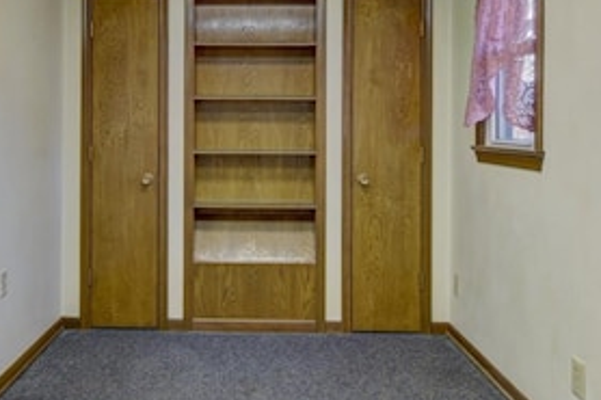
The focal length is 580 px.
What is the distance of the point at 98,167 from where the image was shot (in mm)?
3547

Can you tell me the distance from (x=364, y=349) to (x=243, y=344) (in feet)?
2.27

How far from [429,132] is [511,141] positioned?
2.19 ft

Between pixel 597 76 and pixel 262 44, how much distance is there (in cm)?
201

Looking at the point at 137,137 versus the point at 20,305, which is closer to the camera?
the point at 20,305

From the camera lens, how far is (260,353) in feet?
11.1

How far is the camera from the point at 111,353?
129 inches

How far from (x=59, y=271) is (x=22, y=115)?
1.13 m

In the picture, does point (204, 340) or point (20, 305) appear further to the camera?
point (204, 340)

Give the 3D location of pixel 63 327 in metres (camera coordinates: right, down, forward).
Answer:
(-1.49, 0.78, 3.60)

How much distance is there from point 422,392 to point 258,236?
4.52 ft

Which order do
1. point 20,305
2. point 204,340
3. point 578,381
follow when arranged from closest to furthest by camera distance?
point 578,381, point 20,305, point 204,340

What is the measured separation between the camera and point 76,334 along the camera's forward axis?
11.7 feet

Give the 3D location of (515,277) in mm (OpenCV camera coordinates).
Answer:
(959, 330, 2845)

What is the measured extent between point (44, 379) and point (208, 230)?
1332 millimetres

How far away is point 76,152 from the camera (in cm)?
353

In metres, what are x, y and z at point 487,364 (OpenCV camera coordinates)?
(0.92, 0.80, 3.21)

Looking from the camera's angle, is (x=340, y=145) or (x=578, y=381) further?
(x=340, y=145)

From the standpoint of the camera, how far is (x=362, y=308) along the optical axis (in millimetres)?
3744

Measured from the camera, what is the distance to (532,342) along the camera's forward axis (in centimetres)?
269

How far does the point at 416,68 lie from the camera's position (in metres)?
3.61

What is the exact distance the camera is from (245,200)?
12.5ft

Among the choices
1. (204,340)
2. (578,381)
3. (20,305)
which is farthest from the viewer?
(204,340)
